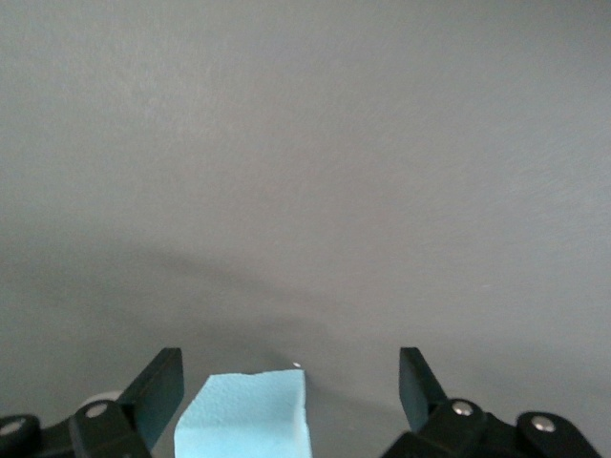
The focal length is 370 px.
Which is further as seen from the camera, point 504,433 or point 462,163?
point 462,163

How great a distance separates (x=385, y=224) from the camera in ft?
0.747

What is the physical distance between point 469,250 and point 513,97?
0.317 ft

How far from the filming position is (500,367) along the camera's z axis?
229mm

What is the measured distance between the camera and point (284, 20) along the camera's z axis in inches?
8.87

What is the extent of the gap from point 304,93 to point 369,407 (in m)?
0.201

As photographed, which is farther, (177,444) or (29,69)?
(29,69)

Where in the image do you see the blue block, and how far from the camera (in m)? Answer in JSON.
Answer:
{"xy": [247, 416], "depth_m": 0.221}

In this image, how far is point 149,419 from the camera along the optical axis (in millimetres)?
121

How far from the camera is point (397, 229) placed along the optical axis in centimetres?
22.8

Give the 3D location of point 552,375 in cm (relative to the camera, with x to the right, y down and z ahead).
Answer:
(15.2, 9.0, 22.8)

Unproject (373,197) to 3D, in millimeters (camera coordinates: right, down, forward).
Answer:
(40, -20, 227)

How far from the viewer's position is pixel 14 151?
0.768 ft

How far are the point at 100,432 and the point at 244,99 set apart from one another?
0.189 meters

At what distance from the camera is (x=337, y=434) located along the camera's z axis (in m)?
0.234

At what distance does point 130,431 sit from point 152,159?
0.178 m

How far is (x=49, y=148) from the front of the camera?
233 millimetres
